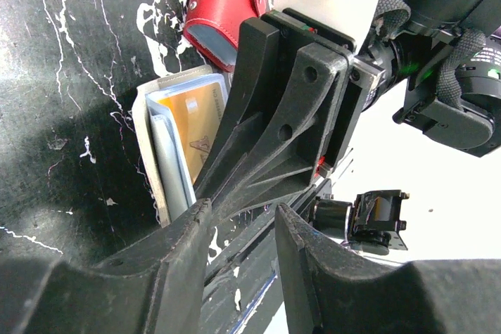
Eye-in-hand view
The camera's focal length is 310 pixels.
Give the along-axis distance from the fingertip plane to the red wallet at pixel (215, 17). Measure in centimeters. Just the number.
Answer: 14.3
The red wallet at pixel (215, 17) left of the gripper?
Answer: yes
